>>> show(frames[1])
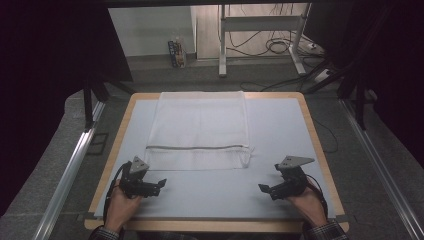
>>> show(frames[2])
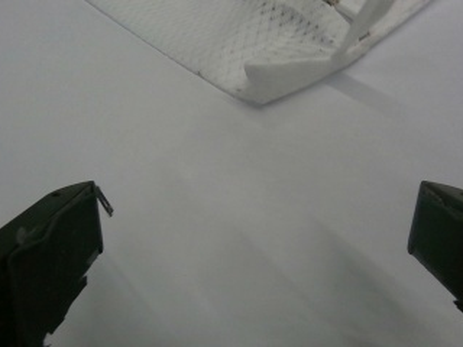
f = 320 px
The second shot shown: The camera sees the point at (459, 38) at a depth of 179 mm.
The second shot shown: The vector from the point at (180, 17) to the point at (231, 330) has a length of 199 mm.
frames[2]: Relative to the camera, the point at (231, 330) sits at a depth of 116 mm.
